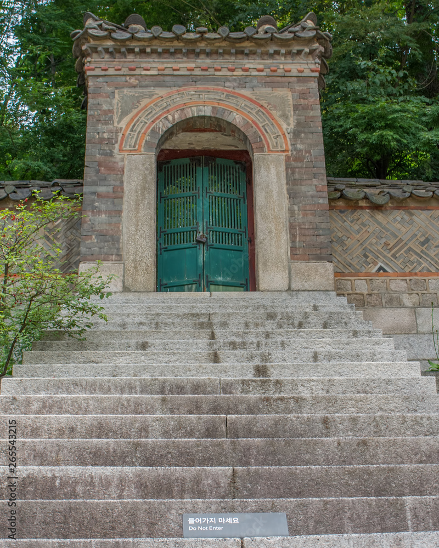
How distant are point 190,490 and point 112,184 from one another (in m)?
6.24

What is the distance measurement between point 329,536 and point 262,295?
5038 millimetres

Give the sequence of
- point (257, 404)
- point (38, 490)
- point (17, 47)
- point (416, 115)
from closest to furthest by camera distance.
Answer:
1. point (38, 490)
2. point (257, 404)
3. point (416, 115)
4. point (17, 47)

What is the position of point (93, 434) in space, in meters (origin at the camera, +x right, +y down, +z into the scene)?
(-0.93, 1.19, 4.30)

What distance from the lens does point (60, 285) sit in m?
6.15

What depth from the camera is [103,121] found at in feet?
31.0

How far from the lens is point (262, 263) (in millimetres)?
8898

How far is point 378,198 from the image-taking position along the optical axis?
31.8ft

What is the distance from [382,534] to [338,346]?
2689 mm

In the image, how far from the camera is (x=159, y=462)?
4023 millimetres

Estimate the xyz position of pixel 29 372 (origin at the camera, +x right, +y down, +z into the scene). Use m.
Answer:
(-1.75, 0.91, 5.38)

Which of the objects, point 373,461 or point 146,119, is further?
point 146,119

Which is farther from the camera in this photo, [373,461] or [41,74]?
[41,74]

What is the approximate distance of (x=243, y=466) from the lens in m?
3.98

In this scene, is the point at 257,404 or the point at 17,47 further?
the point at 17,47

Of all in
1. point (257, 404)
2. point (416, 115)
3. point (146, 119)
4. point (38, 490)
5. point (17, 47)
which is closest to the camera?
point (38, 490)

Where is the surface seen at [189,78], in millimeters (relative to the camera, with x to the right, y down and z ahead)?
(-497, -3254, 9703)

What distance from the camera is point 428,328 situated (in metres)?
9.06

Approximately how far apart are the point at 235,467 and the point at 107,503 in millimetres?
858

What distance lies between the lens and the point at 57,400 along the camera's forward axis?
464cm

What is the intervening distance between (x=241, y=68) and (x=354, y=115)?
3187mm

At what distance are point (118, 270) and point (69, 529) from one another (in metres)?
5.50

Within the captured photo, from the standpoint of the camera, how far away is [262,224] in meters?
9.09
